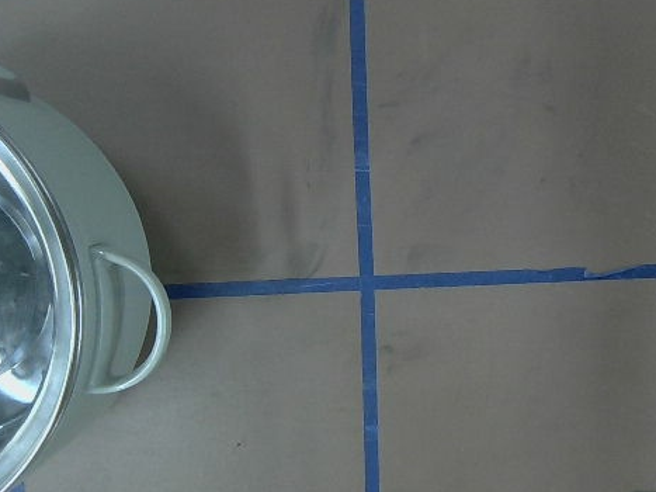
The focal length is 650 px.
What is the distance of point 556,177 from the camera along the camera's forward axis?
0.436 meters

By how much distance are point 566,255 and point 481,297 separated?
0.067m

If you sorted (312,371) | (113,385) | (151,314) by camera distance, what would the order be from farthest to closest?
(312,371) > (151,314) > (113,385)

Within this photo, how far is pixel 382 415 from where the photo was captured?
0.450m

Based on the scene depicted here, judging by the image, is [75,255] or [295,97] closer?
[75,255]

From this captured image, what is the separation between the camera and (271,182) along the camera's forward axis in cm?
43.9

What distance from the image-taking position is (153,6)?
17.00 inches

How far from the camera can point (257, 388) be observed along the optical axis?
0.450 meters

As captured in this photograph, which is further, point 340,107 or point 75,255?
point 340,107

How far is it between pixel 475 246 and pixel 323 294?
10.9 centimetres

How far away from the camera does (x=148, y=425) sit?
0.453m

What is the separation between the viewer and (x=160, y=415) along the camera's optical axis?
1.484 feet

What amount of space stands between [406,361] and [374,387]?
0.029 m

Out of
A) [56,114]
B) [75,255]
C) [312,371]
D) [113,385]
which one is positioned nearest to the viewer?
[75,255]

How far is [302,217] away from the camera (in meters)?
0.441

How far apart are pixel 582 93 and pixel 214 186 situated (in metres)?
0.256

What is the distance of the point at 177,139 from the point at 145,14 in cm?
8.1

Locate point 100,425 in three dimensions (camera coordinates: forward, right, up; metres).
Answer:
(0.453, -0.155, -0.123)

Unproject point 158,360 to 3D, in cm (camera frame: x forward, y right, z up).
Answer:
(33.0, -8.4, -5.7)

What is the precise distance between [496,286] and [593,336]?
0.079 m

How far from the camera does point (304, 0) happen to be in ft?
1.410

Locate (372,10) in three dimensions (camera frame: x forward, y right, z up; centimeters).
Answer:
(43.0, 3.0, 15.4)

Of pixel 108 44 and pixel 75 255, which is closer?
pixel 75 255
